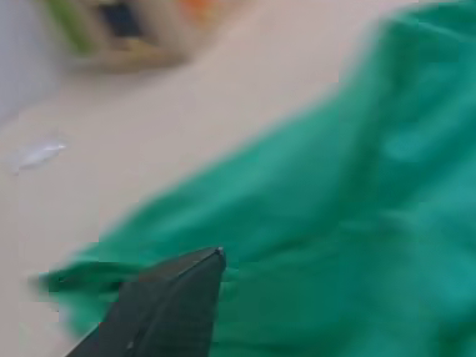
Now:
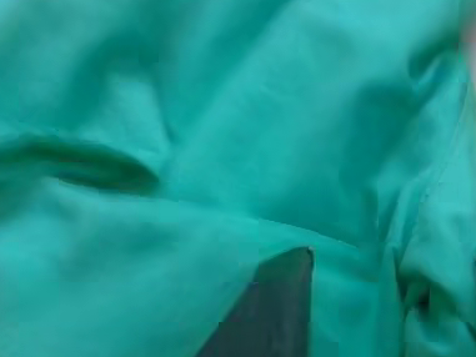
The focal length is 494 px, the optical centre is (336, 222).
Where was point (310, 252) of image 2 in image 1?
moved
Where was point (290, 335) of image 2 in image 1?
on the gripper
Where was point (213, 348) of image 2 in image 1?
on the gripper
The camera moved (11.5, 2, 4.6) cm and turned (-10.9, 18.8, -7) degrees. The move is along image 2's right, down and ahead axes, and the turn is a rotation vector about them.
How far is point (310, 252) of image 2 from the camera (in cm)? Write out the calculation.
Match in image 1: it moved, so can't triangulate
Depth ≈ 8.2 cm
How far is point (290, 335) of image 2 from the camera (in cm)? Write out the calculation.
Match in image 1: it moves with the camera, so can't triangulate
Depth ≈ 6.9 cm
